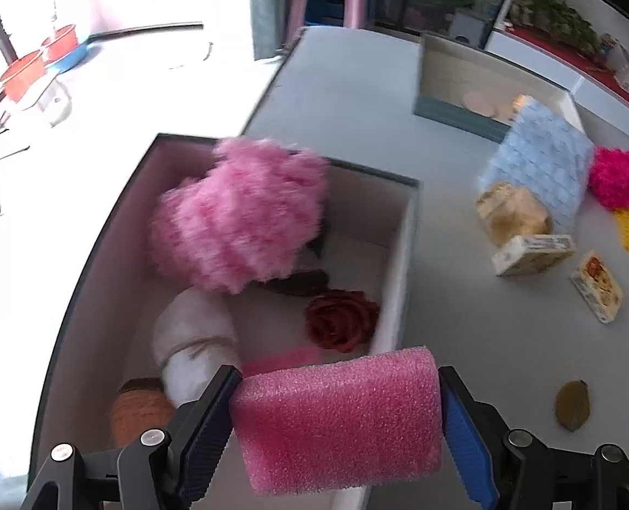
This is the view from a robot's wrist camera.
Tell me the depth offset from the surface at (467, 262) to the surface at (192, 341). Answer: -4.2 in
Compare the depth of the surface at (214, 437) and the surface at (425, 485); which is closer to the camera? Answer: the surface at (214, 437)
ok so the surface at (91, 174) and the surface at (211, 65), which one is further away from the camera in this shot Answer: the surface at (211, 65)
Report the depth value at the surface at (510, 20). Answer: 45.9 in
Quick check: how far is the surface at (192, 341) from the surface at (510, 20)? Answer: 74.6 in
